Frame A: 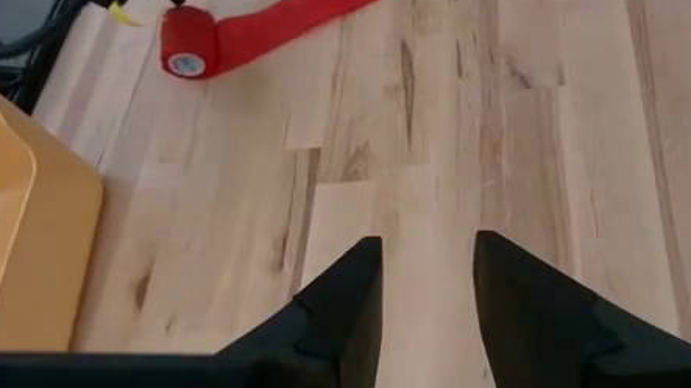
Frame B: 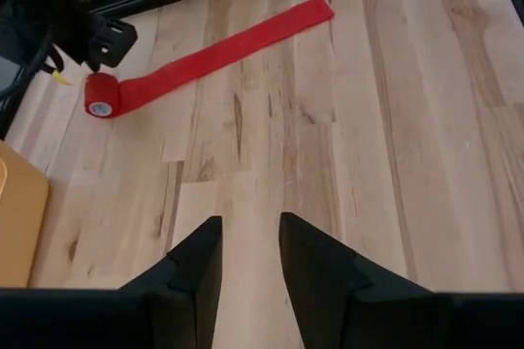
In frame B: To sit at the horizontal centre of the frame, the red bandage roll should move right.
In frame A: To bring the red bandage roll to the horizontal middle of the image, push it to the right.
